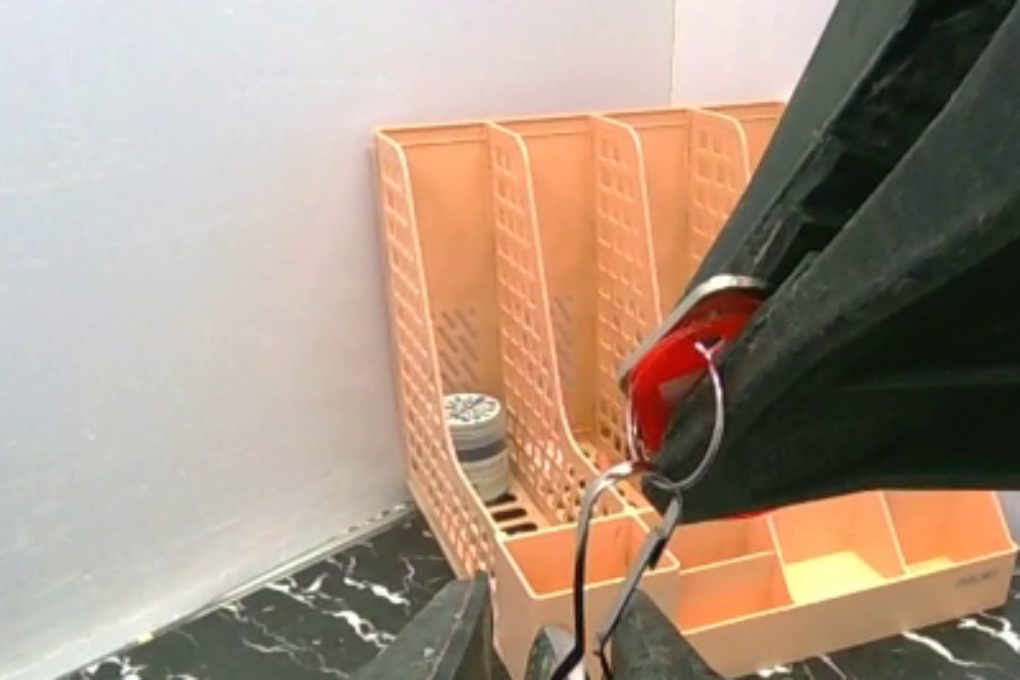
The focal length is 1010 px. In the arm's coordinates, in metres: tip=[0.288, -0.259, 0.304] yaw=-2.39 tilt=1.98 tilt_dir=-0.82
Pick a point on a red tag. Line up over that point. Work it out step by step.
Red tag: pixel (671, 366)
Where the gripper would land: below the image
Gap right in the image: about 0.015 m
Gap up in the image: about -0.014 m, after correcting for the viewing angle (in raw pixels, the point is above the landing spot)
Image right, in the arm's axes = (cos(yaw), sin(yaw)) = (cos(-2.39), sin(-2.39)) = (-0.731, -0.683)
Image up, in the arm's axes = (-sin(yaw), cos(yaw)) = (0.683, -0.731)
Move = gap right * image right + gap up * image up = 0.015 * (-0.731, -0.683) + (-0.014) * (0.683, -0.731) = (-0.021, 0.000) m
Target = tip + move = (0.288, -0.259) + (-0.021, 0.000) = (0.267, -0.259) m
Distance to move = sqrt((-0.021)^2 + 0.000^2) = 0.021 m
Lined up already (within 0.02 m)? 0.021 >= 0.02, so no
